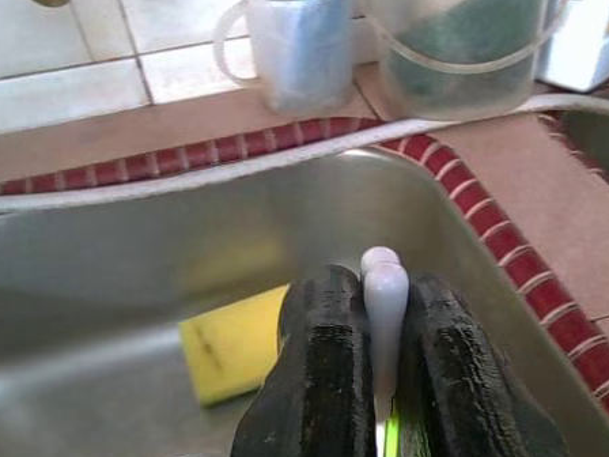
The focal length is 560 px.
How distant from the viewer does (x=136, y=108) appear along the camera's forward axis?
41.0cm

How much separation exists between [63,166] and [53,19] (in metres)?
0.09

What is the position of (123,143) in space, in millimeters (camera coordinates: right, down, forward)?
(-122, -57, 377)

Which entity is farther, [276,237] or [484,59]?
[276,237]

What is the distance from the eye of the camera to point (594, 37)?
13.71 inches

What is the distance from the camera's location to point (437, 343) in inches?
2.77

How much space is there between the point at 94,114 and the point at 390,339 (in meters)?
0.37

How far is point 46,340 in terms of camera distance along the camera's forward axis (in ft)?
1.33

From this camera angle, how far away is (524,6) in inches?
12.40

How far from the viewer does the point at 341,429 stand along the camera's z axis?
59 millimetres

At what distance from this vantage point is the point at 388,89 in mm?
353

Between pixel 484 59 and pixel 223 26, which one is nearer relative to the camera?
pixel 484 59

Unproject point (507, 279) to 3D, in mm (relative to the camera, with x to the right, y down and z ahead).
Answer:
(102, 26, 268)

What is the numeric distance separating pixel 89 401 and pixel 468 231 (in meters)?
0.30

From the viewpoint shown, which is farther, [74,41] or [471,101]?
[74,41]

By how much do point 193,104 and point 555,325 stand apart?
289 millimetres

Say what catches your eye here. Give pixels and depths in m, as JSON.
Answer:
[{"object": "white cup", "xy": [295, 41], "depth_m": 0.340}]

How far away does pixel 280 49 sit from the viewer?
1.134 ft
